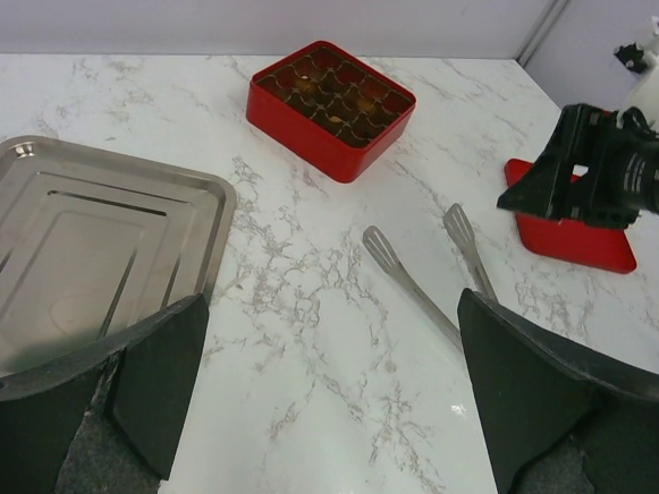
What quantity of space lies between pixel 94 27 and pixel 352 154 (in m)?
0.408

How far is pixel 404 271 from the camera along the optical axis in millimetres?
531

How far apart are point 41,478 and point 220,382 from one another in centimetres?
35.3

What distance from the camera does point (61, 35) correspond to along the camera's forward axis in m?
0.609

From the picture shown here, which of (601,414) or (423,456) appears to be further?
(423,456)

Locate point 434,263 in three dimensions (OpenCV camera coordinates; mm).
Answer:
(131, 20, 552)

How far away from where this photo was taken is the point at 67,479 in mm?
73

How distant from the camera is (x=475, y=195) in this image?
648 millimetres

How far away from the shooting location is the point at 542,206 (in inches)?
15.04

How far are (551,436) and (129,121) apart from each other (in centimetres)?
59.3

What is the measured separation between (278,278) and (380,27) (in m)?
0.543

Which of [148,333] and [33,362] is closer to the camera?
[148,333]

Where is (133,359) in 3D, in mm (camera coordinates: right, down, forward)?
(-43, 24, 96)

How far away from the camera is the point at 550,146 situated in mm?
372

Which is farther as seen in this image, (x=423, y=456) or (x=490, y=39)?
(x=490, y=39)

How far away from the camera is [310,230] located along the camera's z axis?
532mm

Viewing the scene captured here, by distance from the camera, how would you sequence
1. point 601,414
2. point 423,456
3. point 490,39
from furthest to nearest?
point 490,39 > point 423,456 > point 601,414

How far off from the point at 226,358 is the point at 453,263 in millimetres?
302

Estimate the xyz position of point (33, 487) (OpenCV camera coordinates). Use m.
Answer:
(-0.044, 0.036, 0.066)

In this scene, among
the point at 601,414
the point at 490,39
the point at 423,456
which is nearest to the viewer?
the point at 601,414

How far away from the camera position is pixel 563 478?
0.267 ft

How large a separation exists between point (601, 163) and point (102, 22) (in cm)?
64.1

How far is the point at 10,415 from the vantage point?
2.39 inches
